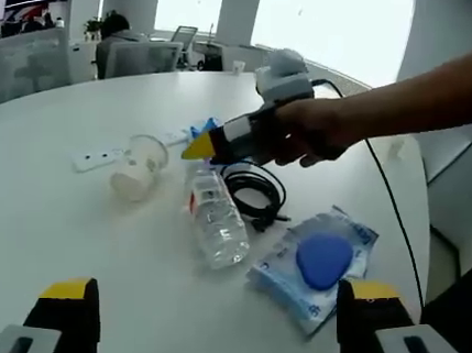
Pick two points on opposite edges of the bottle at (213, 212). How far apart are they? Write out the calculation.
Actual size ≈ 5.4 cm
Edges: (192, 218), (236, 207)
Size in pixels = √((236 - 192)² + (218 - 207)²) = 45 px
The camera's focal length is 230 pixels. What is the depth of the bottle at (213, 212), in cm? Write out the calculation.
Distance from the camera = focal length · actual size / size in pixels = 230 · 5.4 / 45 = 27.6 cm
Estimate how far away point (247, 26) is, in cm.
281.9
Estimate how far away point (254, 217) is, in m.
0.337
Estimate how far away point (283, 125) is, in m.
0.267
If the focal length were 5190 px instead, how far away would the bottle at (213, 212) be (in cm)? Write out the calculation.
Distance from the camera = focal length · actual size / size in pixels = 5190 · 5.4 / 45 = 622.8 cm
